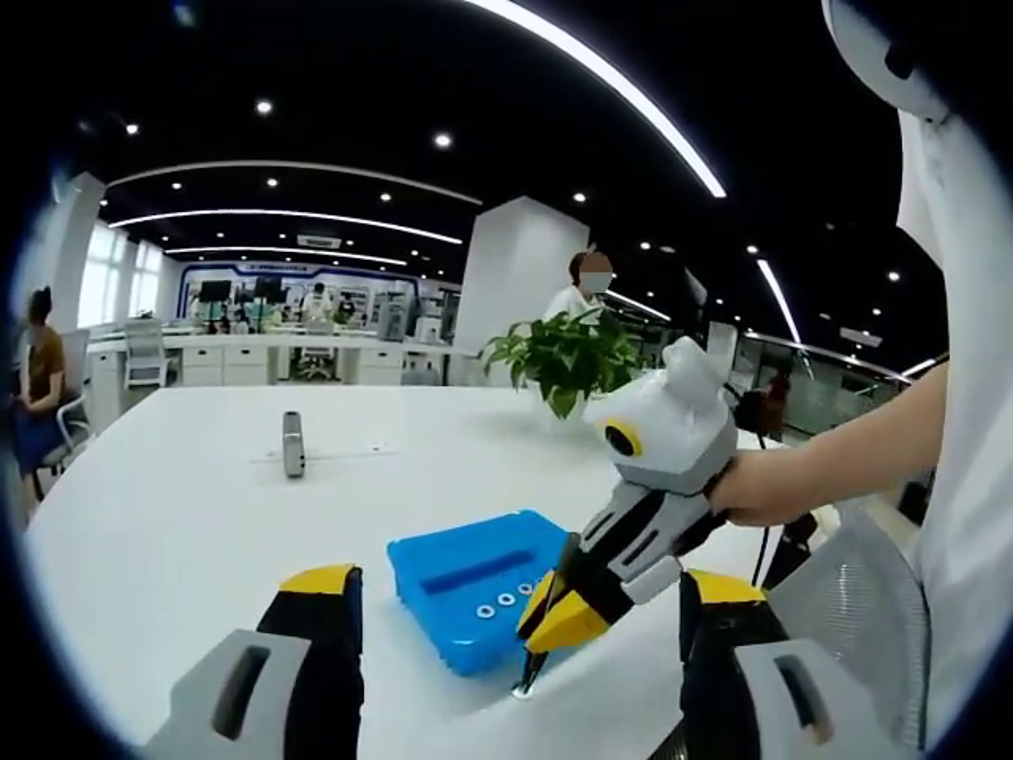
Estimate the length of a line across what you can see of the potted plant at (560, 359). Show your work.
Physical span: about 22.4 cm
Endpoints: (534, 321), (587, 398)
Span in pixels = sqrt((587 - 534)^2 + (398 - 321)^2) = 93 px
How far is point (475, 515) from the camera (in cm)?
41.5
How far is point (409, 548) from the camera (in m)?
0.252
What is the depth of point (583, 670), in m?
0.199
